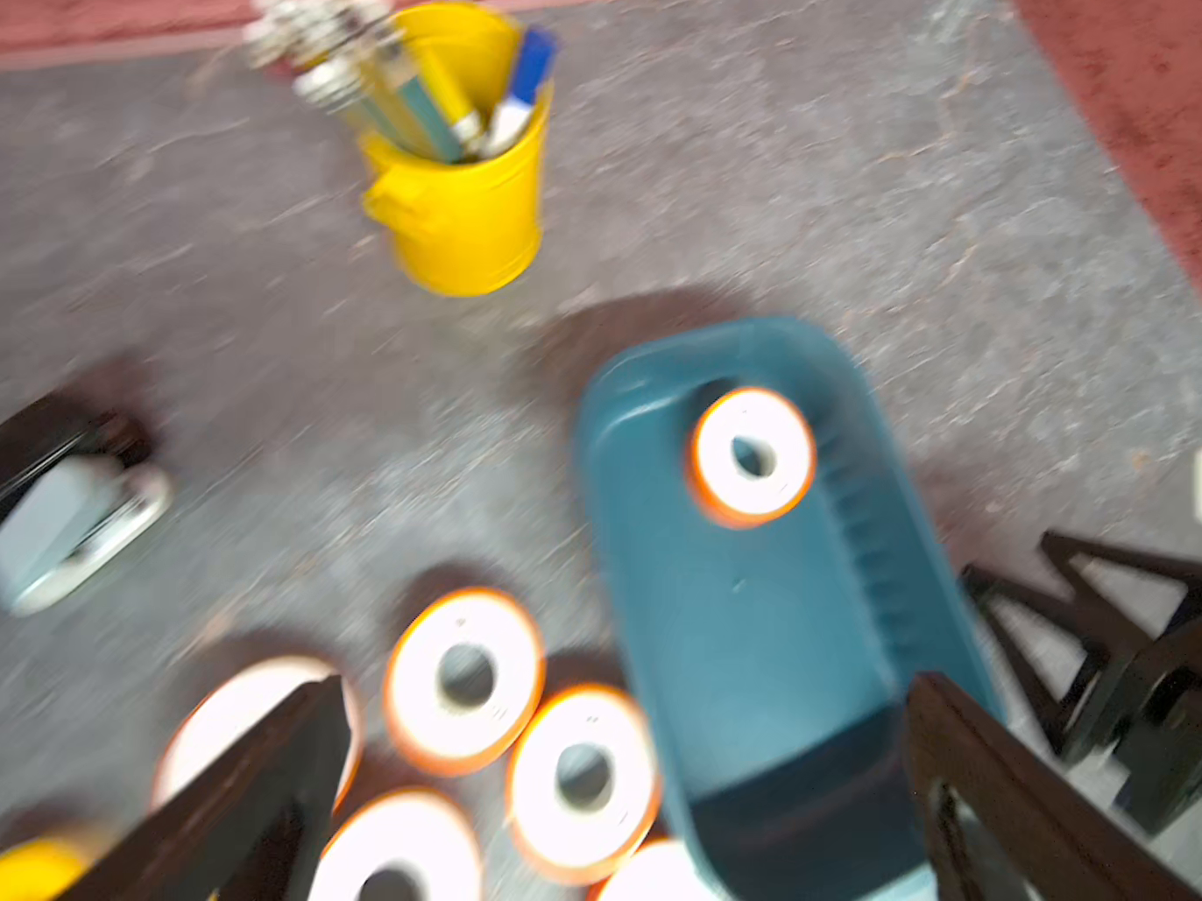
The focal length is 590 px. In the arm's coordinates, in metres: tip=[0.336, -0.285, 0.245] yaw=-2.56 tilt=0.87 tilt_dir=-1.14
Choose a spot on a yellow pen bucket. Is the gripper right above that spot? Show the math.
Yellow pen bucket: at (465, 214)
Where the gripper would land: (543, 655)
Error right in the image ≈ -0.052 m
Error up in the image ≈ 0.190 m
Image right, in the arm's axes = (cos(yaw), sin(yaw)) = (cos(-2.56), sin(-2.56)) = (-0.836, -0.549)
Image up, in the arm's axes = (-sin(yaw), cos(yaw)) = (0.549, -0.836)
Move = error right · image right + error up · image up = -0.052 · (-0.836, -0.549) + 0.190 · (0.549, -0.836) = (0.148, -0.130) m
Target = tip + move = (0.336, -0.285) + (0.148, -0.130) = (0.484, -0.415) m
Length of the move = √(0.148² + (-0.130)²) = 0.197 m
Lined up (within 0.02 m)? 0.197 ≥ 0.02, so no
